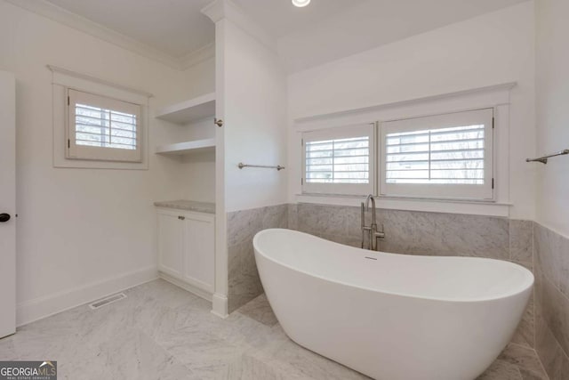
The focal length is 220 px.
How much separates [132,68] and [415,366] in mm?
3430

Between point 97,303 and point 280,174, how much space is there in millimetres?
2127

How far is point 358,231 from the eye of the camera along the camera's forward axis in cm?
217

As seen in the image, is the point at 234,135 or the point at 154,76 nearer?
the point at 234,135

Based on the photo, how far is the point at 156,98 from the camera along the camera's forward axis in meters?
2.64

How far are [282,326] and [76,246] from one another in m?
2.01

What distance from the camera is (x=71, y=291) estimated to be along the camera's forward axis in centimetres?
202

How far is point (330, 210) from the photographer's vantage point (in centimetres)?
233

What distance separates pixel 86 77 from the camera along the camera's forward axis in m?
2.09

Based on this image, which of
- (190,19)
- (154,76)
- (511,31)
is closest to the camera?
(511,31)

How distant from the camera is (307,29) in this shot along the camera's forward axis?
216 cm

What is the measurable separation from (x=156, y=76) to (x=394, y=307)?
10.4ft

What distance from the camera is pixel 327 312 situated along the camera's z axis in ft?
4.23

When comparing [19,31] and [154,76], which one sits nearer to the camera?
[19,31]

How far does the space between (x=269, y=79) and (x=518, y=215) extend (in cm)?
237

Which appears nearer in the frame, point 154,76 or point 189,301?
point 189,301

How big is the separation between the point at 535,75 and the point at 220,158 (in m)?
2.33

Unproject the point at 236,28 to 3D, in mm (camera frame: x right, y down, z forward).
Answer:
(-415, -1403, 1958)

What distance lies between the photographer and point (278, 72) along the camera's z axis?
246cm

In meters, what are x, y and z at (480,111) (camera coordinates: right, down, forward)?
(1.44, -0.58, 1.66)

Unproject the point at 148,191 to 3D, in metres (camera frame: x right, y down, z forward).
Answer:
(-1.57, 0.02, 2.58)

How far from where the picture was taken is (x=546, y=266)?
1341 millimetres

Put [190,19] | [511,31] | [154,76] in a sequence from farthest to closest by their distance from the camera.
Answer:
[154,76]
[190,19]
[511,31]
